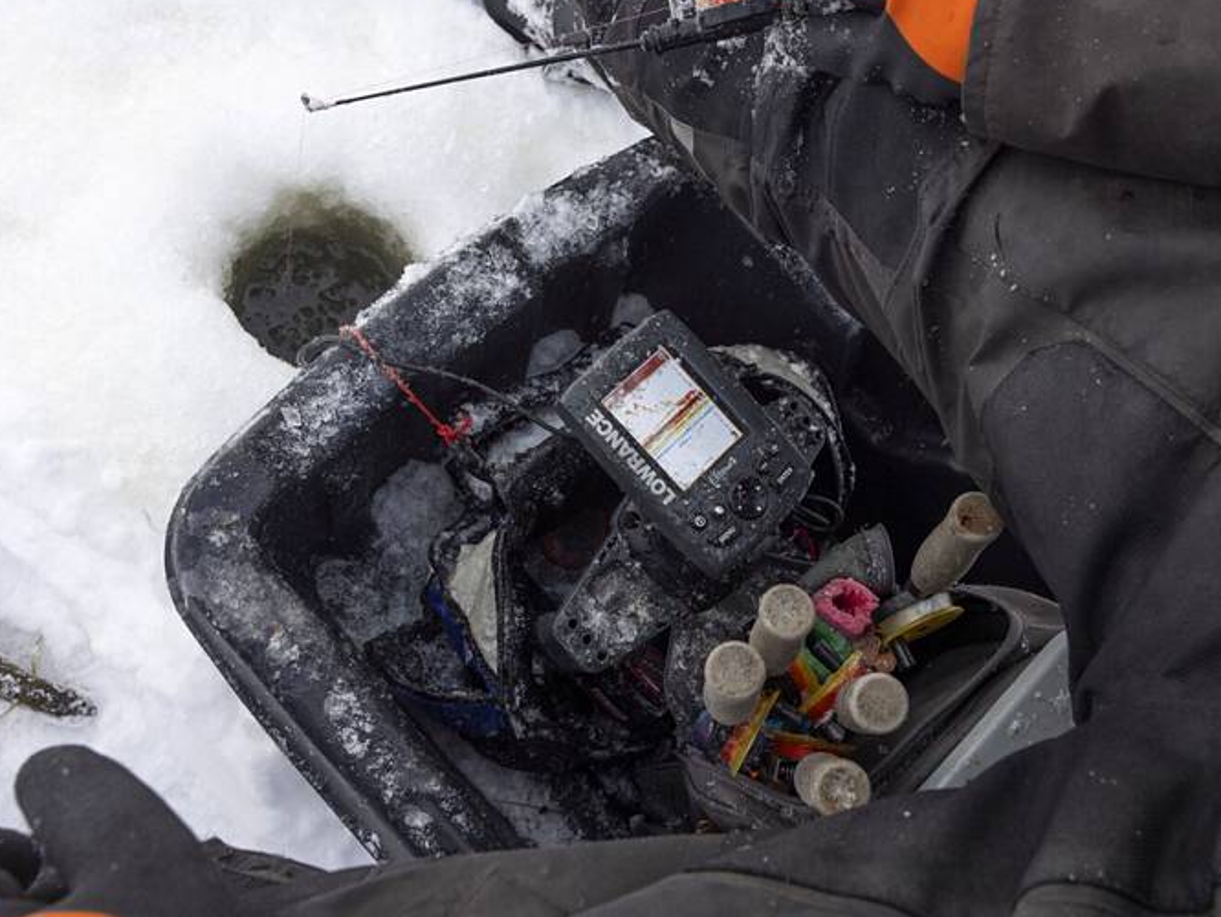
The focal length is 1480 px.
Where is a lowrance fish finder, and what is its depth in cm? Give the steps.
Position in the image: (693, 444)
Edges: (600, 356), (778, 525)
Apparent size = sqrt((778 - 600)^2 + (525 - 356)^2) = 245 px
True size ≈ 14.0 cm
Depth = focal length * true size / apparent size = 1480 * 14.0 / 245 = 84.6 cm
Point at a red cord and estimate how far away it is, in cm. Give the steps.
Position in the image: (406, 389)
Edges: (343, 325), (461, 437)
Apparent size = sqrt((461 - 343)^2 + (437 - 325)^2) = 163 px
True size ≈ 9.6 cm
Depth = focal length * true size / apparent size = 1480 * 9.6 / 163 = 87.2 cm
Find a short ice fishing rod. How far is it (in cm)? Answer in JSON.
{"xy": [677, 32], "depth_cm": 84.2}
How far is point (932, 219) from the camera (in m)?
0.732
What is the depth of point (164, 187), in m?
1.057
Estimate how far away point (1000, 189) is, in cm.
70.8
